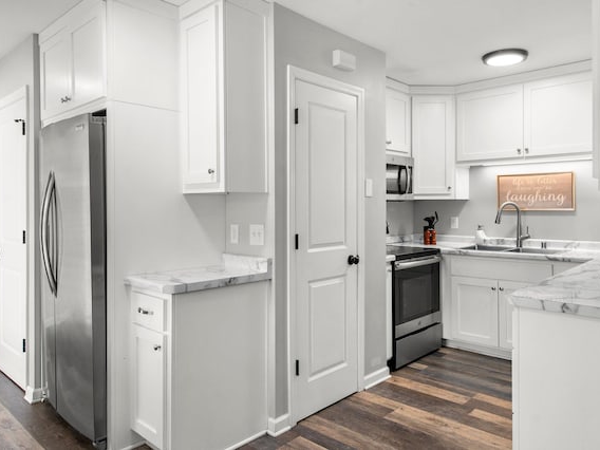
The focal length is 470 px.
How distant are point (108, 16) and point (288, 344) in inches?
81.0

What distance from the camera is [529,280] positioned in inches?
146

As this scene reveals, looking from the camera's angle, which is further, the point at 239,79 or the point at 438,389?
the point at 438,389

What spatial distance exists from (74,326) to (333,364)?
5.17 ft

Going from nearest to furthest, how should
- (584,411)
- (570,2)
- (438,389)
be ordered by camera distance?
(584,411)
(570,2)
(438,389)

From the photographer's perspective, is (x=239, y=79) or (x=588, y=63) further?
(x=588, y=63)

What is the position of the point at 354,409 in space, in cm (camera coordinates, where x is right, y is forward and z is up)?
(35, 297, -118)

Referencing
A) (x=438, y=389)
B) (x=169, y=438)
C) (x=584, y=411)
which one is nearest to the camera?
(x=584, y=411)

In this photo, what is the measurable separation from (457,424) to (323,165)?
1.76 meters

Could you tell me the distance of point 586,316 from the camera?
156 cm

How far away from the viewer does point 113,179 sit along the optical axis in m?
2.48

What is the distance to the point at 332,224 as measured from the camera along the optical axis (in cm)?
303

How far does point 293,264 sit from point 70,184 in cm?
133

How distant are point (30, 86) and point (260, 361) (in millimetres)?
2429

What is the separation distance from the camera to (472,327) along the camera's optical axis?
4.02 meters

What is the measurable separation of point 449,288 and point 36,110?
3.54 m

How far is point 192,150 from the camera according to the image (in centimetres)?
266

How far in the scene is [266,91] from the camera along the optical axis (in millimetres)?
2680

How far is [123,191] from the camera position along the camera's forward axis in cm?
252

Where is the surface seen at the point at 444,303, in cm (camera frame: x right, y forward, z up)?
(131, 419, -71)

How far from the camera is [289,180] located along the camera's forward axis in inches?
108

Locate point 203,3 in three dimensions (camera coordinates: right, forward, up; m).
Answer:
(-0.53, 2.55, 1.21)

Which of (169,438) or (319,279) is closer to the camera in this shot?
(169,438)
